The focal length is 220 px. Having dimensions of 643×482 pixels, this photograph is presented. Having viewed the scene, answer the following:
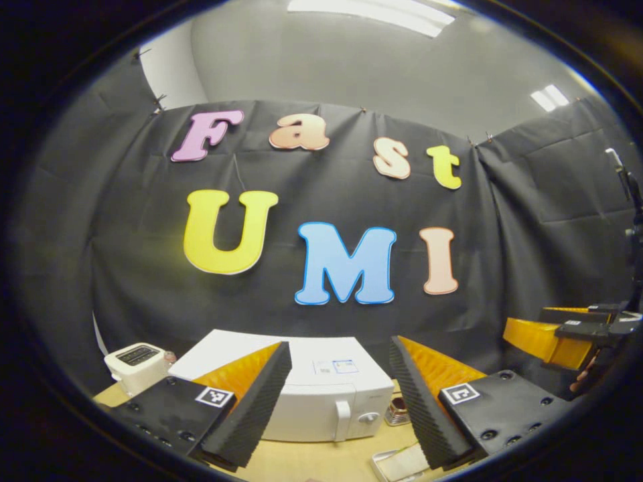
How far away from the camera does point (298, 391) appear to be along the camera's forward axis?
0.287 meters

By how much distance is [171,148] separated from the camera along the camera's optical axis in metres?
0.717

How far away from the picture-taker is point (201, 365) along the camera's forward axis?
313mm

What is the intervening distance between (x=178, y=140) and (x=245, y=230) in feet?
2.127

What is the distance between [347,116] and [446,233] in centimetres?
81.4

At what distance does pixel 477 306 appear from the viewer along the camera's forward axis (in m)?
0.751

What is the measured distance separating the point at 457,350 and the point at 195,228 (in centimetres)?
121.1

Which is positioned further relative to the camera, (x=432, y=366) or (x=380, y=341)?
(x=380, y=341)

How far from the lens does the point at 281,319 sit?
657mm

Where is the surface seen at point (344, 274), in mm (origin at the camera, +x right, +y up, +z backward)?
(79, -131, -732)

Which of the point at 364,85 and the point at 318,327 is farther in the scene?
the point at 364,85

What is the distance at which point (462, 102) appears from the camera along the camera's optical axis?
1.256 m

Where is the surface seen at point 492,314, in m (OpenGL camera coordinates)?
(0.817, -0.403, -0.727)

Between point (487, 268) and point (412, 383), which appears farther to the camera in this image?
point (487, 268)

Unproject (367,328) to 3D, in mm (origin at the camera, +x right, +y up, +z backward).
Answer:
(160, -355, -694)

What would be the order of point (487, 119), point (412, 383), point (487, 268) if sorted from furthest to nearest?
point (487, 119) > point (487, 268) > point (412, 383)

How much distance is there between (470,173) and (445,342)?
1.029m

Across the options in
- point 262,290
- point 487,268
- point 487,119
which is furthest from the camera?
point 487,119

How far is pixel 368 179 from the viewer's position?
837mm

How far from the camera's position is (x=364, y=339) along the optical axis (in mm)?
683

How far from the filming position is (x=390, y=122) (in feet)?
3.170

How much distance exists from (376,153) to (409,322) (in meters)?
0.833

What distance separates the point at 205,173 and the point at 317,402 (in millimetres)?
891
